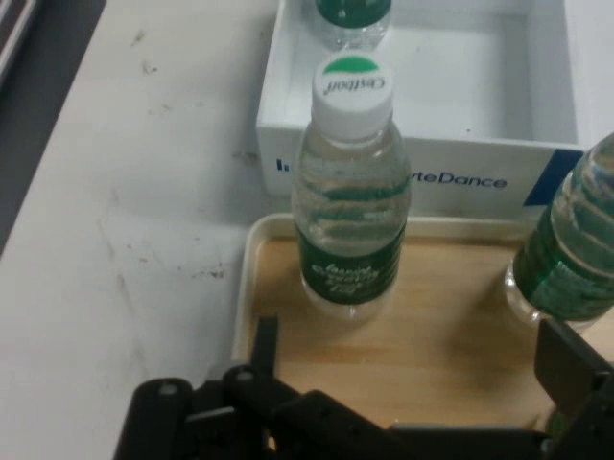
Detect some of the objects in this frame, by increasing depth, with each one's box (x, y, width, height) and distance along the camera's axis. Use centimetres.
clear plastic water bottle: [292, 53, 119, 267], 25.6 cm
clear plastic water bottle: [506, 134, 108, 197], 30.1 cm
wooden tray: [233, 215, 319, 212], 36.7 cm
clear plastic water bottle: [314, 0, 77, 51], 45.1 cm
white cardboard box: [257, 0, 332, 218], 45.2 cm

